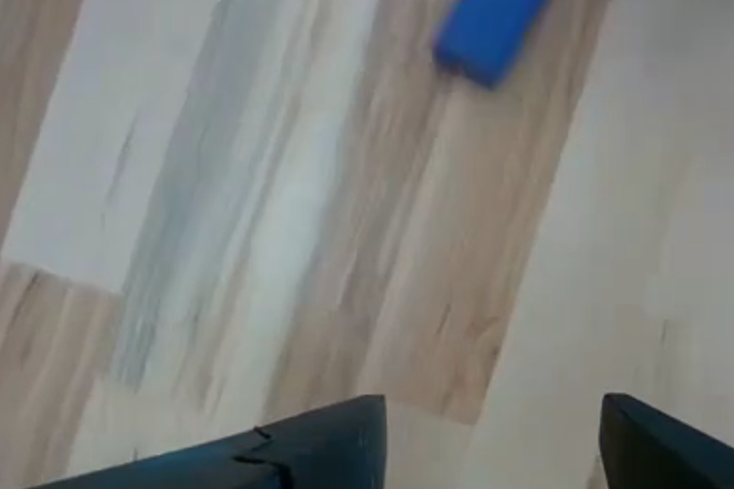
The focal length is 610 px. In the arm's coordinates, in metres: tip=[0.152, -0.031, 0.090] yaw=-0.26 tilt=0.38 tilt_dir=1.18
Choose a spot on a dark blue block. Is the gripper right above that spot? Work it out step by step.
Dark blue block: at (483, 21)
Spot straight below the gripper: (453, 381)
Offset right in the picture: about 0.011 m
Offset up in the picture: about 0.124 m
Picture right, in the arm's axes = (cos(yaw), sin(yaw)) = (cos(-0.26), sin(-0.26)) = (0.966, -0.257)
Picture up, in the arm's axes = (-sin(yaw), cos(yaw)) = (0.257, 0.966)
Move = offset right * picture right + offset up * picture up = 0.011 * (0.966, -0.257) + 0.124 * (0.257, 0.966) = (0.042, 0.117) m
Goal = tip + move = (0.152, -0.031) + (0.042, 0.117) = (0.194, 0.086) m
Length of the move = sqrt(0.042^2 + 0.117^2) = 0.124 m
Lined up (within 0.02 m)? 0.124 >= 0.02, so no
